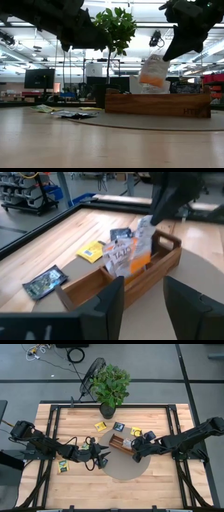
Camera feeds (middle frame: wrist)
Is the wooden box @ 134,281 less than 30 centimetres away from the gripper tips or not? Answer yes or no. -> Yes.
